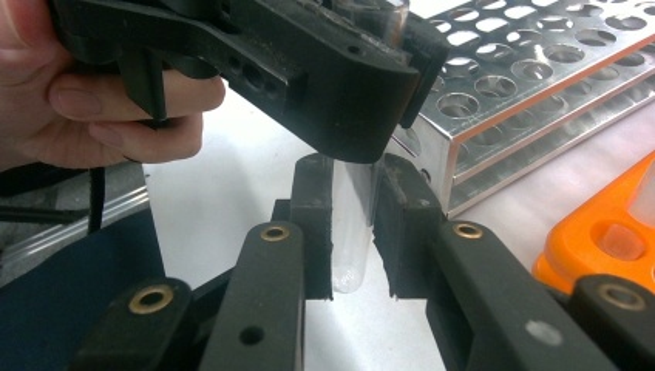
What's the front-to-back distance from pixel x=192, y=113 to pixel x=173, y=178, relative to the camera?
A: 80 millimetres
B: 121 millimetres
C: 53 millimetres
B
What's the front-to-back distance from pixel x=583, y=68 to pixel x=81, y=204, relative to the camera?
A: 1067 millimetres
B: 740 millimetres
A
What's the front-to-back distance from pixel x=425, y=221 to pixel x=166, y=159, relative to the camera?
A: 77 millimetres
B: 39 millimetres
C: 154 millimetres
A
So how far away from us is pixel x=17, y=110 in this picture?
A: 274 millimetres
B: 131 millimetres
B
Could you work out the distance between pixel x=192, y=113 and pixel x=425, y=221?
A: 114 millimetres
B: 75 millimetres
A
Not the pixel distance, the real one: how far is pixel x=81, y=204 from pixel x=583, y=68?
A: 3921 millimetres
B: 1489 millimetres
C: 2416 millimetres
B
dist pixel x=173, y=178 to pixel x=17, y=110?
A: 493 millimetres
B: 323 millimetres
C: 211 millimetres
D: 138 millimetres
D
